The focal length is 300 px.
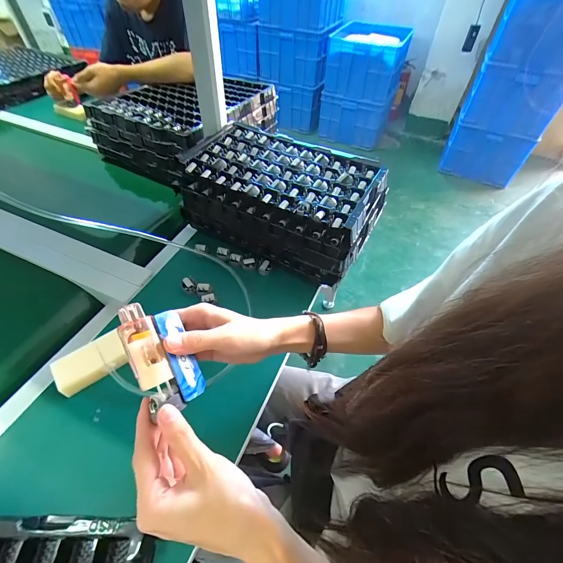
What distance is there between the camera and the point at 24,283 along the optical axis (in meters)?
0.587

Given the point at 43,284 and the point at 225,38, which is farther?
the point at 225,38

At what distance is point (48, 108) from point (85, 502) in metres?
1.239

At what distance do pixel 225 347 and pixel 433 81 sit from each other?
248.1 cm

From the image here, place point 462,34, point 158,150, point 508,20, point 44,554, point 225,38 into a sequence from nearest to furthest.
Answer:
point 44,554, point 158,150, point 508,20, point 462,34, point 225,38

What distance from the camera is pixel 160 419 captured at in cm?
22.6

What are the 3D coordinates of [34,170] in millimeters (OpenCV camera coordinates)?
(-616, -276, 749)

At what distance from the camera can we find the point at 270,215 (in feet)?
1.683

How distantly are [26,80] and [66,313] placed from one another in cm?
91.7

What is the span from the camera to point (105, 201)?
79.3 centimetres

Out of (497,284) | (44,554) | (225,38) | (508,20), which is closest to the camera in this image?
(497,284)

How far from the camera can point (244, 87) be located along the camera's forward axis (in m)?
0.868

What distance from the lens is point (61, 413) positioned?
409mm

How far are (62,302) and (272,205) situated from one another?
450 millimetres

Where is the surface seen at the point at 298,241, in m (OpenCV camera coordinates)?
(0.029, -0.068, 0.515)

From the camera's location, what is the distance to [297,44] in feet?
4.357

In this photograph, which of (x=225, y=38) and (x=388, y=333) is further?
(x=225, y=38)

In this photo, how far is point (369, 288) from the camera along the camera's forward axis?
151.0cm

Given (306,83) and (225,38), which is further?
(225,38)

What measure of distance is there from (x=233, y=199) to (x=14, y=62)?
1281 mm

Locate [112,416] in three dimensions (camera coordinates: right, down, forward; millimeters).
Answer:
(-234, 187, 415)

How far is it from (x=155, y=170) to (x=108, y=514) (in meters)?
0.683

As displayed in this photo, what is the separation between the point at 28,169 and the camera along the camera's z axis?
749 millimetres
